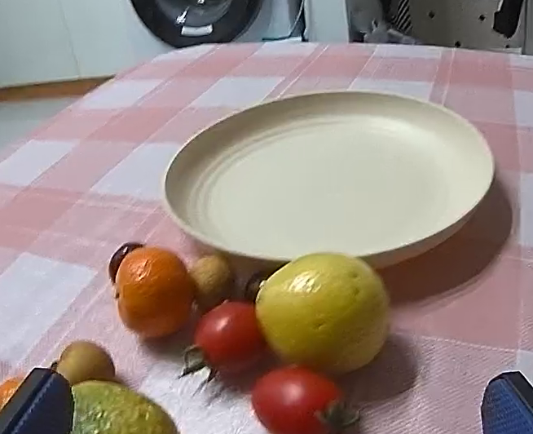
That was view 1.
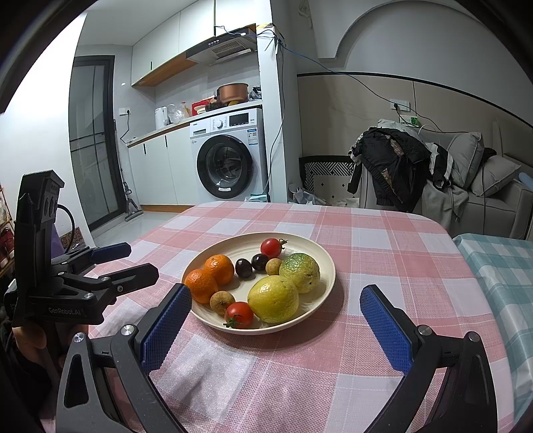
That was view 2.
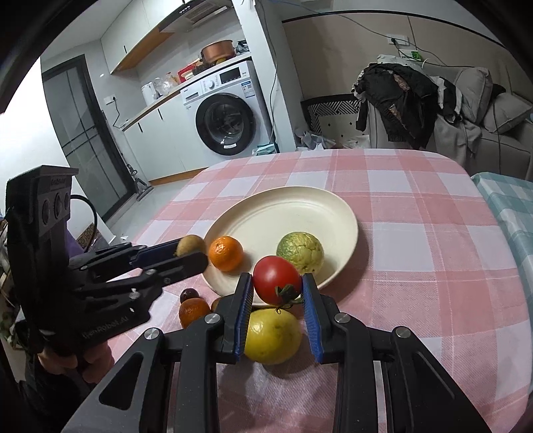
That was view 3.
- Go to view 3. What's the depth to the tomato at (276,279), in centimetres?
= 11.6
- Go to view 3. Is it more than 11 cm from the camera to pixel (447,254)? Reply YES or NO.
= YES.
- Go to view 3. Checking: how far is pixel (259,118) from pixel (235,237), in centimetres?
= 138.9
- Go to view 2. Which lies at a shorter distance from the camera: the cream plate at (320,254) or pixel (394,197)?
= cream plate at (320,254)
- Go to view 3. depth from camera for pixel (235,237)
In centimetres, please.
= 30.1
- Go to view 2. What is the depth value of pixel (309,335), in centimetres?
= 19.9
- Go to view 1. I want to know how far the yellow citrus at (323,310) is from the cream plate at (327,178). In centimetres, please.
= 16.1
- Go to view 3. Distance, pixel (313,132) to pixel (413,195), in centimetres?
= 211.3
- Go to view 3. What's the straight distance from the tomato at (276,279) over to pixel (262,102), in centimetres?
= 156.7
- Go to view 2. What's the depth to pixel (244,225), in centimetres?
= 45.4
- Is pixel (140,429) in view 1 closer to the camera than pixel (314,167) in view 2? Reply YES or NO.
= YES.
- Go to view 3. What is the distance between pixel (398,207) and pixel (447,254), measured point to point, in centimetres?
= 11.1
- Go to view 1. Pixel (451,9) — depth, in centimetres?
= 210.6
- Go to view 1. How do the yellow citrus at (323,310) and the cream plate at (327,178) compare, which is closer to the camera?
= yellow citrus
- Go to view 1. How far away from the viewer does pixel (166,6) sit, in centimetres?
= 175.7
